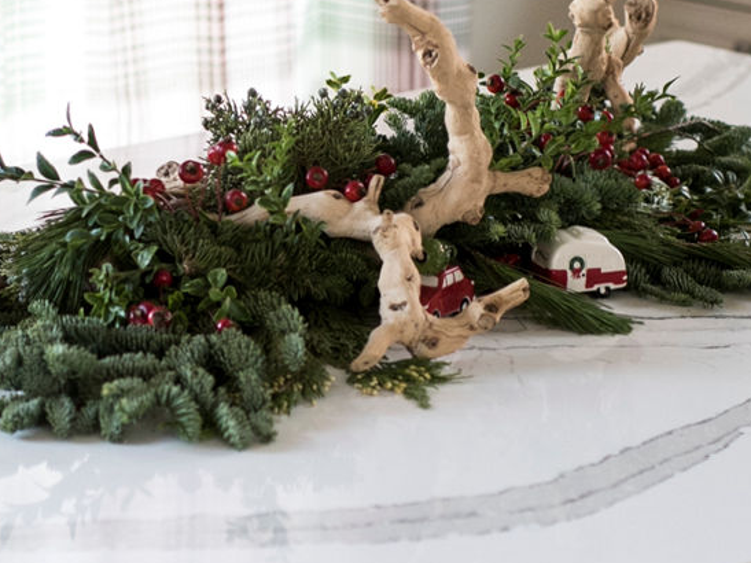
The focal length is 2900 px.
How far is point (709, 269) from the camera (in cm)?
213.4
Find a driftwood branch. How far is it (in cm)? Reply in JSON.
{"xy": [459, 125], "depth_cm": 200.6}
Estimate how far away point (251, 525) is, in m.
1.74
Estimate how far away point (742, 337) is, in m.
2.05
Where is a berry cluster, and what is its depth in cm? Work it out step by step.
Location: (161, 309)
Edge pixels: (137, 300), (235, 323)
Size in pixels = sqrt((235 - 137)**2 + (323 - 300)**2) = 101 px
Physical size ~ 6.6 cm
Distance from the camera = focal length * physical size / size in pixels = 2900 * 6.6 / 101 = 189.5 cm
